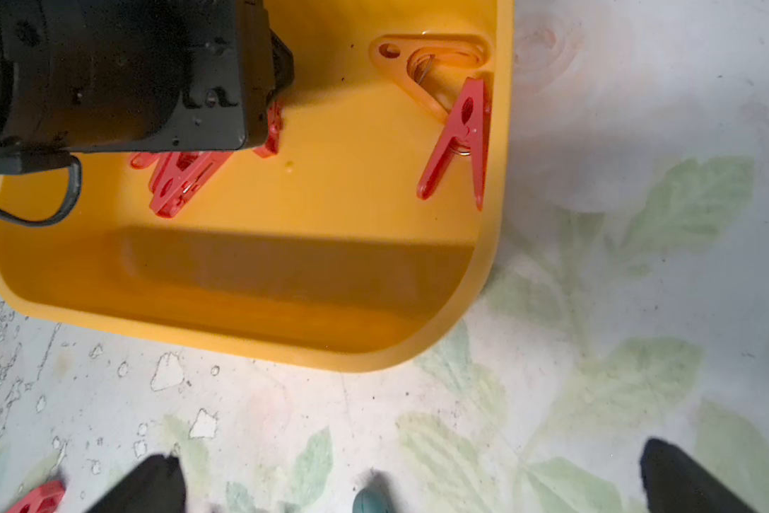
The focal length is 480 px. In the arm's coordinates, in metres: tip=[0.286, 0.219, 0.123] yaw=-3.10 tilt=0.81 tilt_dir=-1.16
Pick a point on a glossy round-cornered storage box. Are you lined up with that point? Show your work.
Glossy round-cornered storage box: at (227, 292)
Where the gripper would land if it went straight down: (497, 405)
Error right in the image ≈ -0.137 m
Error up in the image ≈ 0.046 m
Image right, in the arm's axes = (cos(yaw), sin(yaw)) = (cos(-3.10), sin(-3.10)) = (-0.999, -0.042)
Image up, in the arm's axes = (-sin(yaw), cos(yaw)) = (0.042, -0.999)
Move = error right · image right + error up · image up = -0.137 · (-0.999, -0.042) + 0.046 · (0.042, -0.999) = (0.139, -0.040) m
Goal = tip + move = (0.286, 0.219) + (0.139, -0.040) = (0.425, 0.179) m
Length of the move = √(0.139² + (-0.040)²) = 0.145 m
Lined up (within 0.02 m)? 0.145 ≥ 0.02, so no
